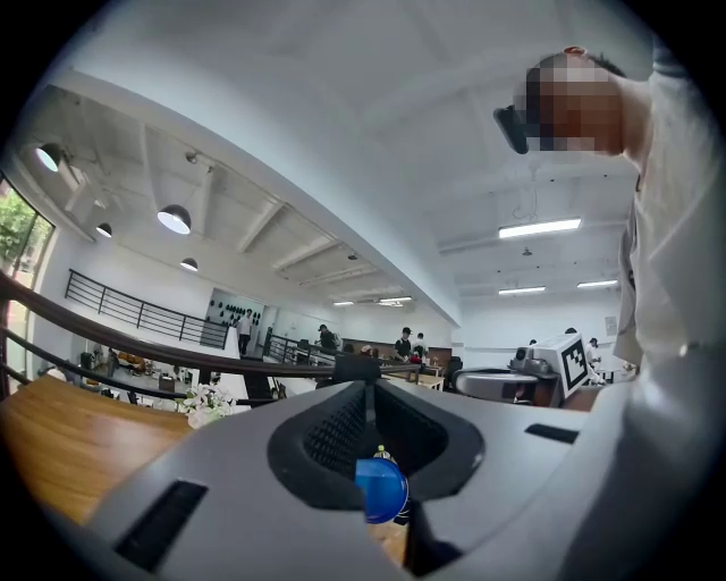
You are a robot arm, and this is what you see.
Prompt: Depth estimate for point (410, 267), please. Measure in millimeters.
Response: 2434 millimeters

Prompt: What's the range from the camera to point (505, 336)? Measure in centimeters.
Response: 455.7 centimeters

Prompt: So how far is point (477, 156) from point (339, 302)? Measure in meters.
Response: 6.830 meters

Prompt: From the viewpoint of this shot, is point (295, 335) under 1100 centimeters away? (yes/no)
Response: yes

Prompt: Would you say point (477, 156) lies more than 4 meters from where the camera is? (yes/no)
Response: no

